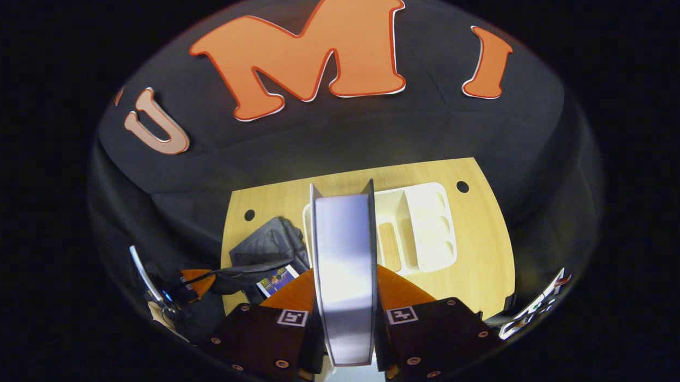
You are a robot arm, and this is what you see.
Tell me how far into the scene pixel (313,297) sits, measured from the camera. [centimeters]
8.6 cm
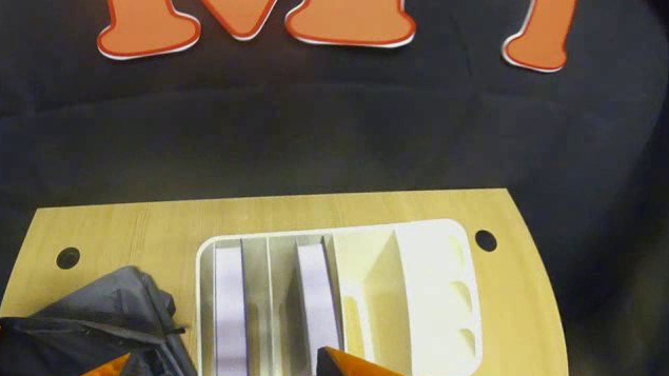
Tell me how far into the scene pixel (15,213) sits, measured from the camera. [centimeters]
45.9 cm
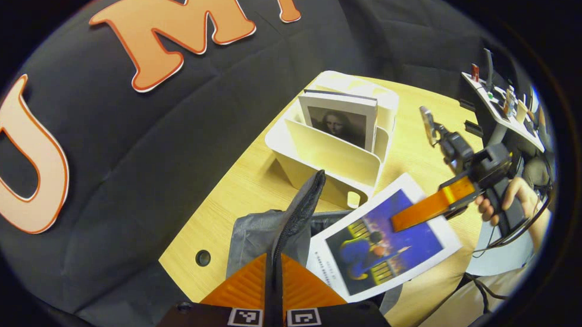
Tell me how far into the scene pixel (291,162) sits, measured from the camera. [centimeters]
39.8 cm
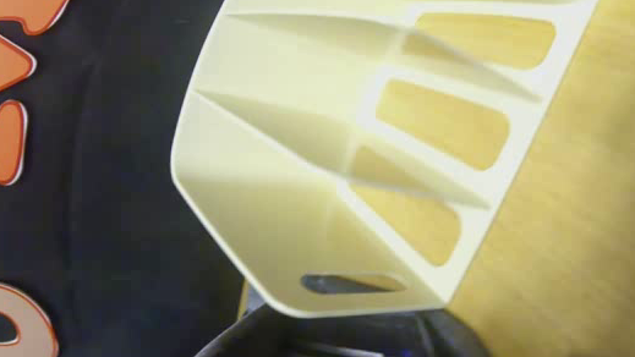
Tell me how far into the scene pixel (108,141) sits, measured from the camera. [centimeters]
50.4 cm
